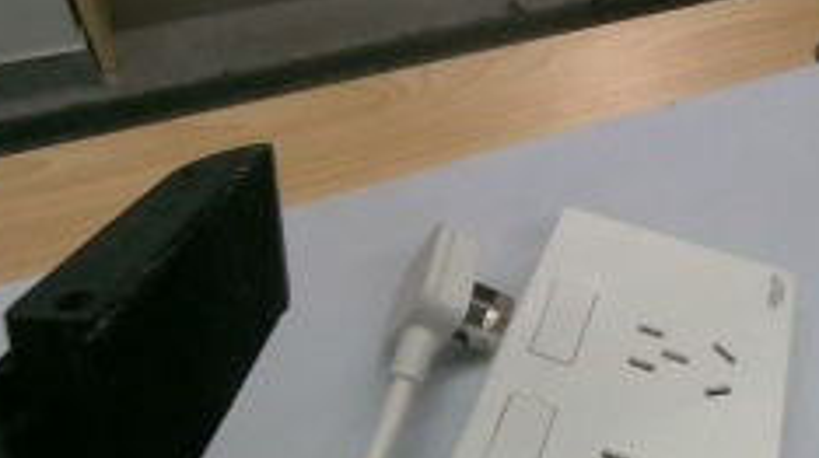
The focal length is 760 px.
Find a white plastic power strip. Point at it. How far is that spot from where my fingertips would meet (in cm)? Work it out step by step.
Where the fingertips would meet: at (587, 183), depth ≈ 11.4 cm
White plastic power strip: at (617, 456), depth ≈ 20.6 cm
Forward = object depth - fingertip depth = 20.6 - 11.4 = 9.2 cm
Right of the fingertips ≈ 1.6 cm
Down from the fingertips ≈ 8.1 cm
Straight-line distance = sqrt(forward^2 + right^2 + down^2) = sqrt(9.2^2 + 1.6^2 + 8.1^2) = 12.4 cm
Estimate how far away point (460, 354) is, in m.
0.256
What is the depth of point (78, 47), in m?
1.290
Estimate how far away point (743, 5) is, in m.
0.479
